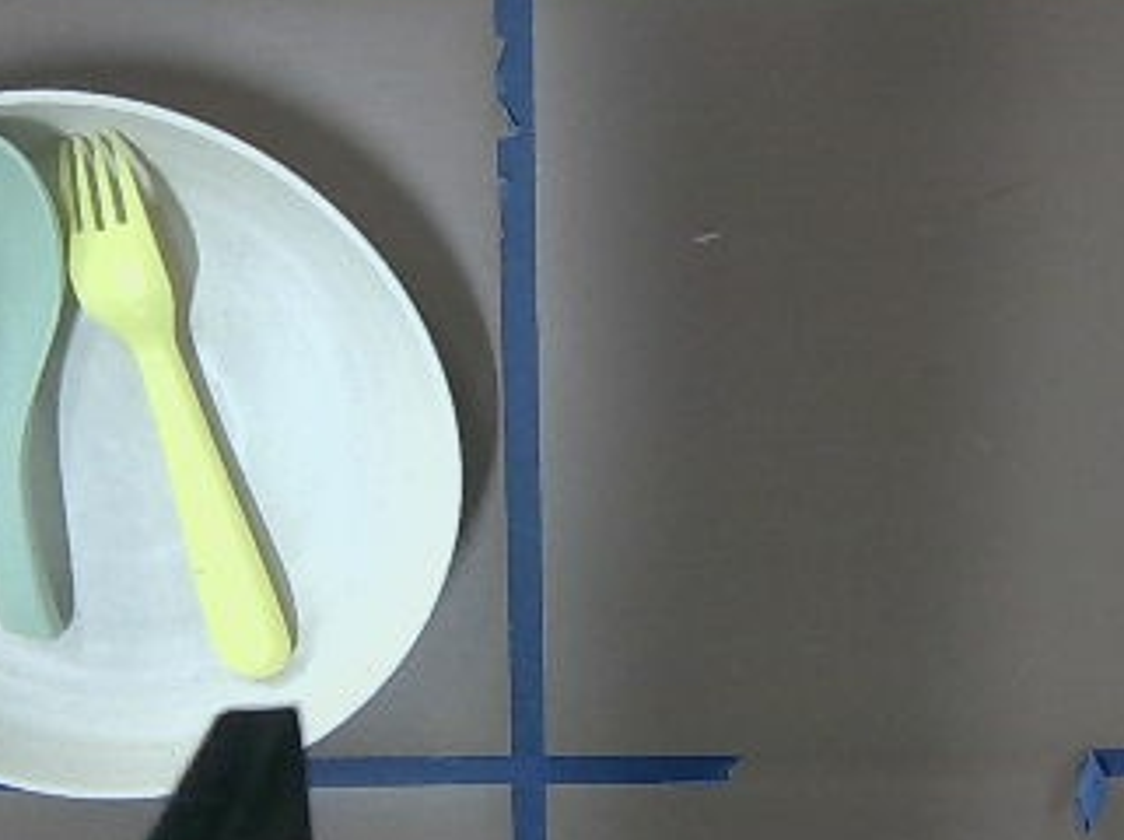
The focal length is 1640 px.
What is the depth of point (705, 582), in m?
0.472
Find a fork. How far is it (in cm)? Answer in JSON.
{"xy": [113, 260], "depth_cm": 41.7}
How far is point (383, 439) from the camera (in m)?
0.448
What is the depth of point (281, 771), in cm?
13.5
